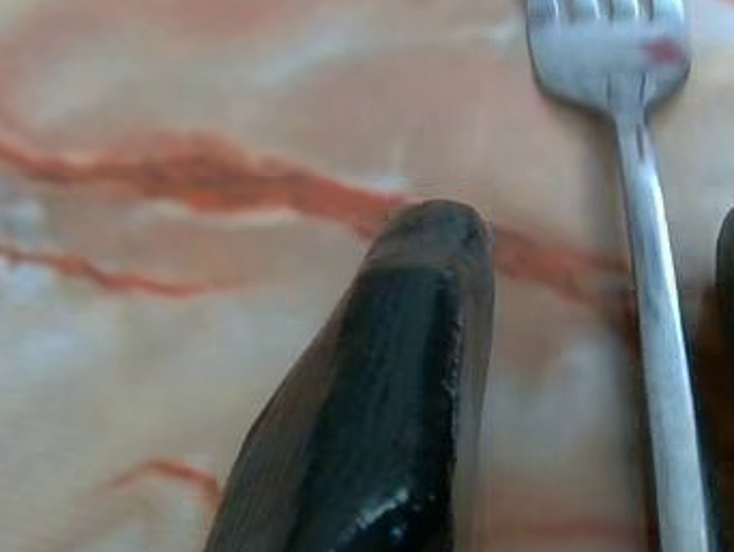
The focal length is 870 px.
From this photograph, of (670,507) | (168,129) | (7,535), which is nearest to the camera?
(670,507)

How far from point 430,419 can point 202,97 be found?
0.084 meters

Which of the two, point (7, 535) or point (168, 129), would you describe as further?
point (168, 129)

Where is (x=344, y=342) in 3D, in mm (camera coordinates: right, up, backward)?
(-2, -5, -70)

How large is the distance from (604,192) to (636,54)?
2.3cm

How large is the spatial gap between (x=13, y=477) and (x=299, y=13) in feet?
0.254

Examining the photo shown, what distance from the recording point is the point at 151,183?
0.126m

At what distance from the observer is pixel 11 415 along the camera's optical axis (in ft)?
0.366

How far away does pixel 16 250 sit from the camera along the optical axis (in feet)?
0.422

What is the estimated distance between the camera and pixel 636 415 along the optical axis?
0.308 ft

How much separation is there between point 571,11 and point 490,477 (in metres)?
0.073

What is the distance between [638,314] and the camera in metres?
0.102

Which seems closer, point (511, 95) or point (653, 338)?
point (653, 338)

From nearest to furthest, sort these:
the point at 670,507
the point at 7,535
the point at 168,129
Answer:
the point at 670,507 → the point at 7,535 → the point at 168,129

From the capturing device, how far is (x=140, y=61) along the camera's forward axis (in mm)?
139

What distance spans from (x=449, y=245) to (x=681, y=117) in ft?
0.182

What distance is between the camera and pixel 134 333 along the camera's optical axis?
0.115 metres

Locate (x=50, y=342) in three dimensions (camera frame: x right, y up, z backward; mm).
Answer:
(-40, -9, -117)

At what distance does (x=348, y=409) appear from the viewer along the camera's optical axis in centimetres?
6.3

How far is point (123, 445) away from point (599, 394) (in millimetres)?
56

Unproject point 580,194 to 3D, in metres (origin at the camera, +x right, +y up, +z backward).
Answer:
(0.029, 0.011, -0.114)

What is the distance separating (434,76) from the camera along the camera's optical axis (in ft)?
0.412

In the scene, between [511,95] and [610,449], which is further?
[511,95]
